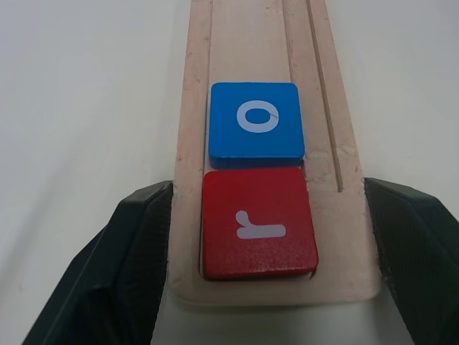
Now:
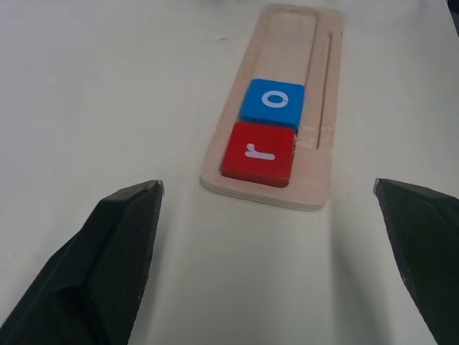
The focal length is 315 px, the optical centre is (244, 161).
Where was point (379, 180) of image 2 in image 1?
on the gripper
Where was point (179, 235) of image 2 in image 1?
hidden
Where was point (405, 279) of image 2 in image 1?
on the gripper
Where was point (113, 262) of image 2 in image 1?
on the gripper
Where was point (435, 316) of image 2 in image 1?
on the gripper
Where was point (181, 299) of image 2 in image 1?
out of view
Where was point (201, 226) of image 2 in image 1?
hidden
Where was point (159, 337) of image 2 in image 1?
out of view
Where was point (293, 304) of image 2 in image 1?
out of view
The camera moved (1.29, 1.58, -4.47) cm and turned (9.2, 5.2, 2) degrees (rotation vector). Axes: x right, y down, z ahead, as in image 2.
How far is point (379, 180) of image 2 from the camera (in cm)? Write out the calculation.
Match in image 1: it moves with the camera, so can't triangulate
Depth by eye ≈ 10.0 cm
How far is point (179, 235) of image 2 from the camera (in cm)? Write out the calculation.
Match in image 1: hidden, so can't triangulate
Depth by eye ≈ 13.5 cm
